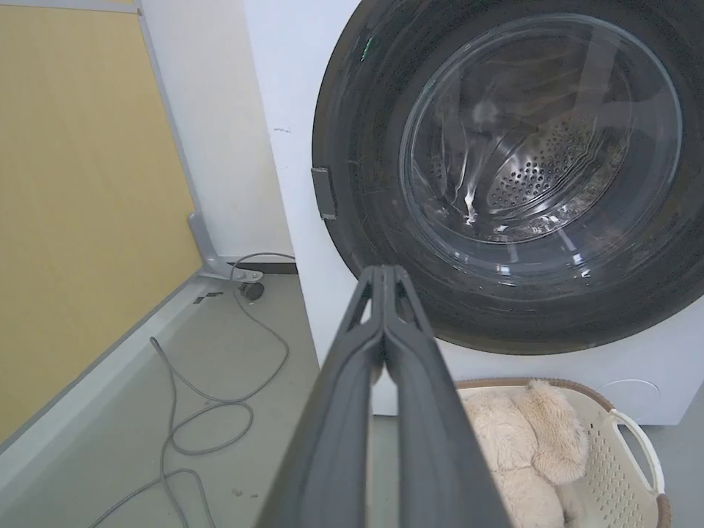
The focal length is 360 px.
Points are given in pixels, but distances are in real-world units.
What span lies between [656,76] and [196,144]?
1.055 metres

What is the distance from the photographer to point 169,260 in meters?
1.049

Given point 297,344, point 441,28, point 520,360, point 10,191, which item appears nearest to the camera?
point 441,28

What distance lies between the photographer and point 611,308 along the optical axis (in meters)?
0.410

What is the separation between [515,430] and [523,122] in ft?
1.294

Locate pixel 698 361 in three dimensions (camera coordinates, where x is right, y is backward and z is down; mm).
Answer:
(509, -466, 145)

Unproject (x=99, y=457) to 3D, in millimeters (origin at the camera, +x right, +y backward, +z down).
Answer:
(-481, -730, 369)

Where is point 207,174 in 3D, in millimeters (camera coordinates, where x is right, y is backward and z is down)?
(-421, -1102, -262)

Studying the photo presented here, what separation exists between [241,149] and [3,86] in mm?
493

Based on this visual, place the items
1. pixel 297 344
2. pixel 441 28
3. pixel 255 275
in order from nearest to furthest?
pixel 441 28 → pixel 297 344 → pixel 255 275

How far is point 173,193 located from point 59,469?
67.0 cm

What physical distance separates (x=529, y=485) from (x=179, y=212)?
104.7 cm

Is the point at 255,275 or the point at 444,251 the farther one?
the point at 255,275

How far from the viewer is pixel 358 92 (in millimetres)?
364

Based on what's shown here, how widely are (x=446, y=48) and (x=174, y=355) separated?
936 mm

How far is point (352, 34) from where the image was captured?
335 millimetres

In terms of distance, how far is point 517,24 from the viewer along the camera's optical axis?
1.043 feet

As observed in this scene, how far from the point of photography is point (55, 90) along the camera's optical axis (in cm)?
72.2

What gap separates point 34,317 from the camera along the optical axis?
72.6cm

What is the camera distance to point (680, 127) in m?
0.320

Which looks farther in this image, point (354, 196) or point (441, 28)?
point (354, 196)

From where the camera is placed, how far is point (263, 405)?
0.774 meters

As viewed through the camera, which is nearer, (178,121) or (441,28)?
(441,28)
